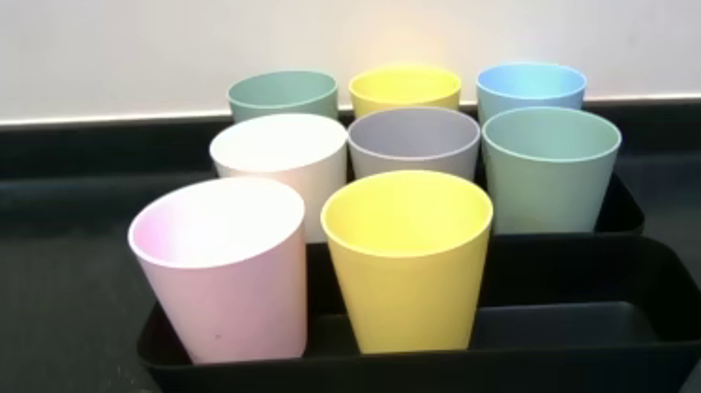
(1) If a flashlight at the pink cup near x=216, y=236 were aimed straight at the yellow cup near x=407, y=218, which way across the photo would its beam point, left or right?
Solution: Right
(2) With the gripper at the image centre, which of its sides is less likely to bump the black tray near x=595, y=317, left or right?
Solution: Left
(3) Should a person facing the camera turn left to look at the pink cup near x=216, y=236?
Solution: No
